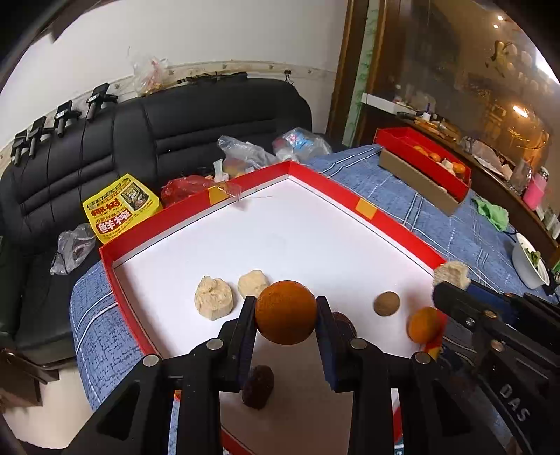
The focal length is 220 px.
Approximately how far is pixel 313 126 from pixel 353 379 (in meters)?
1.58

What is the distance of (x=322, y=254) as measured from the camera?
0.686 feet

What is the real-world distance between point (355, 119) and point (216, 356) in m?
1.47

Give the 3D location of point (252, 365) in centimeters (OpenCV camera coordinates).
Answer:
(-2.0, 8.0, 13.1)

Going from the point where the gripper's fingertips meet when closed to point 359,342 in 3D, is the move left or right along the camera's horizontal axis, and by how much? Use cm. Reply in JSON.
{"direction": "right", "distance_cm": 3.1}

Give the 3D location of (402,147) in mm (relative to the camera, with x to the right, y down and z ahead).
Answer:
(257, -214, 369)

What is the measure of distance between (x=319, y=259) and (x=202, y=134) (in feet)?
3.02

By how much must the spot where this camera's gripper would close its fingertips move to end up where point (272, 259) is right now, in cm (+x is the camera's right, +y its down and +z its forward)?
(-0.8, -2.5, 6.5)

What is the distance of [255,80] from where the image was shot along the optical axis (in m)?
0.88

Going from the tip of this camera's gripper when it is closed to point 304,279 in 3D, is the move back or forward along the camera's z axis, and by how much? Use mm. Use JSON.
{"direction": "forward", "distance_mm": 55}

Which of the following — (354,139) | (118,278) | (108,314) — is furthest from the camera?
(354,139)

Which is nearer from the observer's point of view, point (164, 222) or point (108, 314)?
point (108, 314)

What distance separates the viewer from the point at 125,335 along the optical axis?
0.12m

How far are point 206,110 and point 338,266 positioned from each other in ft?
3.21

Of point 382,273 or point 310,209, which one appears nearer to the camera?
point 382,273

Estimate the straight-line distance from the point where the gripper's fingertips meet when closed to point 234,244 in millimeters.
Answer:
91

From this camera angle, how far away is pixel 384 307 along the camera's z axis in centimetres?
16.1

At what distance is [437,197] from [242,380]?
0.44 metres

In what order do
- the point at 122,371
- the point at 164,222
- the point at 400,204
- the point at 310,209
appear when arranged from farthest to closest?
the point at 400,204 → the point at 310,209 → the point at 164,222 → the point at 122,371

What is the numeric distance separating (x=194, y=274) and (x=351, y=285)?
14.0 cm

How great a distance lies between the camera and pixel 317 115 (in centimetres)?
131.9

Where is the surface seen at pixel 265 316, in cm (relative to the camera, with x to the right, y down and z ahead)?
(-0.8, 3.2, 9.8)

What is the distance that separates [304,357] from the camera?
0.14 meters

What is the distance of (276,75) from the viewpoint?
3.285ft

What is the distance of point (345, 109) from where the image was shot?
114.2cm

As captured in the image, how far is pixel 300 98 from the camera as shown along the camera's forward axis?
1009 millimetres

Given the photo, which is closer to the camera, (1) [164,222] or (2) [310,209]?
(1) [164,222]
